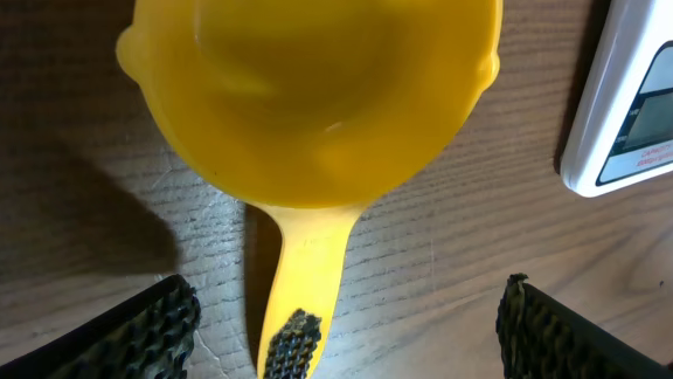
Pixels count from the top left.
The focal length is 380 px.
Q1. Would a move to the left bring the gripper in line with the scale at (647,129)?
Options: Yes | No
A1. No

Q2. How far ahead, along the approach direction, is the scale from the gripper fingers?
Options: 3.9 centimeters | 6.2 centimeters | 2.5 centimeters | 9.7 centimeters
A2. 6.2 centimeters

